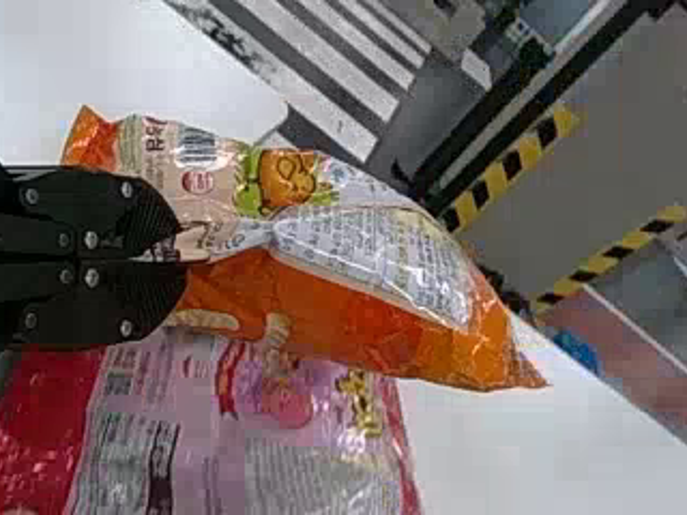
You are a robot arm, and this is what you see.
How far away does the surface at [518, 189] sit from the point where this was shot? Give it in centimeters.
The surface at [518, 189] lies at roughly 212.6 cm from the camera.

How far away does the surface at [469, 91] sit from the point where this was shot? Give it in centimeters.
The surface at [469, 91] lies at roughly 530.3 cm from the camera.

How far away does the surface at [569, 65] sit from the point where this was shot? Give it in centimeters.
The surface at [569, 65] lies at roughly 115.4 cm from the camera.

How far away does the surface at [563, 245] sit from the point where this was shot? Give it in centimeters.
The surface at [563, 245] lies at roughly 218.6 cm from the camera.

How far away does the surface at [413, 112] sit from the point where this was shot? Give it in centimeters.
The surface at [413, 112] lies at roughly 349.5 cm from the camera.

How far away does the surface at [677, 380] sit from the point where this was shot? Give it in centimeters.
The surface at [677, 380] lies at roughly 308.3 cm from the camera.

